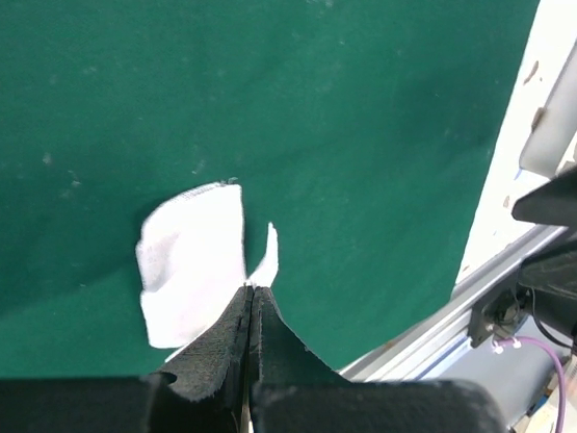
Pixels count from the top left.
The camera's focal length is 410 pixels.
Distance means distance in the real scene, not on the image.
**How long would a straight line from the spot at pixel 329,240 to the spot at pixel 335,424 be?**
19.9 cm.

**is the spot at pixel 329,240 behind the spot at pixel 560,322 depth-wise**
No.

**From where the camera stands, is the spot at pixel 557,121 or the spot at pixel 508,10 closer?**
The spot at pixel 508,10.

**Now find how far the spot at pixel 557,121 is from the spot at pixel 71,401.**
37.4 cm.

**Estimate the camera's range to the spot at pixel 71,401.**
3.1 cm.

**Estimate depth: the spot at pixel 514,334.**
48.7 cm.

